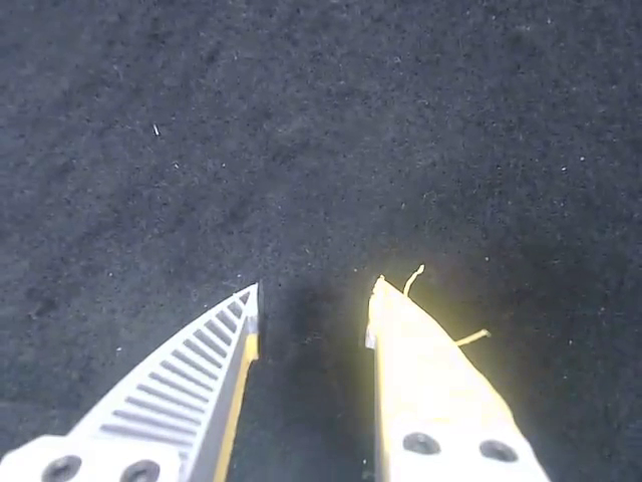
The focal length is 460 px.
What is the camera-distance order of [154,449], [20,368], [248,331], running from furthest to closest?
[20,368], [248,331], [154,449]

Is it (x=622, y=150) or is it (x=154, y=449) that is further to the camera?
(x=622, y=150)

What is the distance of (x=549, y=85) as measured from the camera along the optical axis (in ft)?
0.484

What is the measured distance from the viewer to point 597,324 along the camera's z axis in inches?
5.81

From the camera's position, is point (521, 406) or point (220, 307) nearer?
point (220, 307)

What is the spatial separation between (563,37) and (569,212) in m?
0.056

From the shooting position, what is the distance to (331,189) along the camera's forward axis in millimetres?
142

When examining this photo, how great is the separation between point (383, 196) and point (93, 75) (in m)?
0.095

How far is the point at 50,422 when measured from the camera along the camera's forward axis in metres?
0.135

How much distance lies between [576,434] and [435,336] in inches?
3.32

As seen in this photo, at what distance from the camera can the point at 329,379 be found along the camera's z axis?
14.1 cm

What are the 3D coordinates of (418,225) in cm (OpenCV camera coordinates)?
(3.4, -0.3, 14.4)

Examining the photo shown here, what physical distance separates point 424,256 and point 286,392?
0.197ft

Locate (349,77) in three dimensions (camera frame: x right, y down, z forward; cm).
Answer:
(1.3, -4.9, 14.3)

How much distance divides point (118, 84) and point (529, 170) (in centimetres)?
13.0

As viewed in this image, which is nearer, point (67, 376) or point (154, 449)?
point (154, 449)

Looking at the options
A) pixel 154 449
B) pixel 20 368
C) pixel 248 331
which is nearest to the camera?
pixel 154 449

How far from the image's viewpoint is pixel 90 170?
0.138 m

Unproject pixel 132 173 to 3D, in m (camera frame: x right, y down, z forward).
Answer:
(-0.053, -0.019, 0.138)

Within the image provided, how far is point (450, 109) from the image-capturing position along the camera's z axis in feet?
0.475

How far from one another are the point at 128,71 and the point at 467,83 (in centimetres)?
10.5

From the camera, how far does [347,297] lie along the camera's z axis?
14.1cm

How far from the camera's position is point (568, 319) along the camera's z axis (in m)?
0.147
